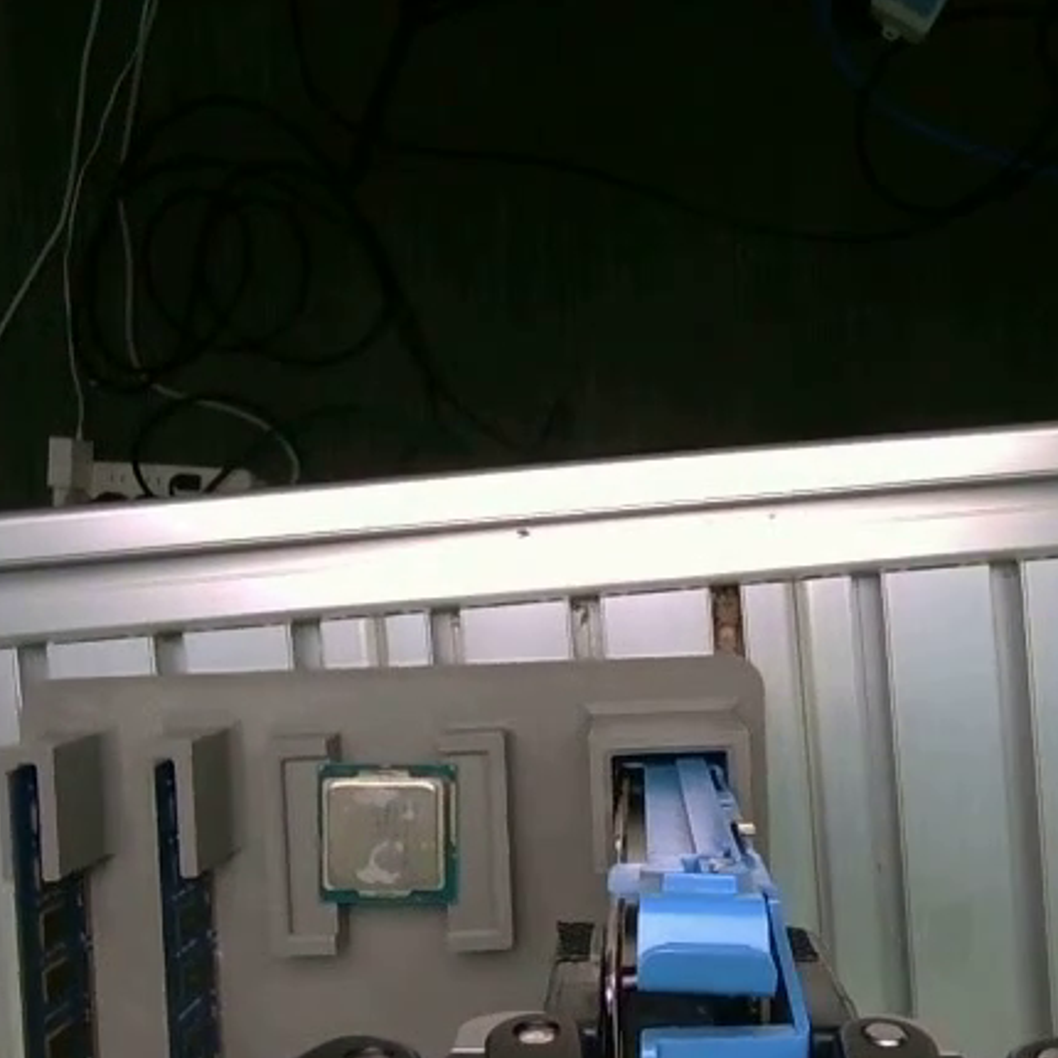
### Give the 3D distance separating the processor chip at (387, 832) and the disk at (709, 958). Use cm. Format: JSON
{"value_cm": 15.9}

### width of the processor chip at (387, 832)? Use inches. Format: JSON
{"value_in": 1.4}

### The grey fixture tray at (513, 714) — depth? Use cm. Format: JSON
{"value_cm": 27.2}

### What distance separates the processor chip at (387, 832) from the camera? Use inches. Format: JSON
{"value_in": 10.2}

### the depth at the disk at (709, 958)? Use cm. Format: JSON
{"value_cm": 12.2}

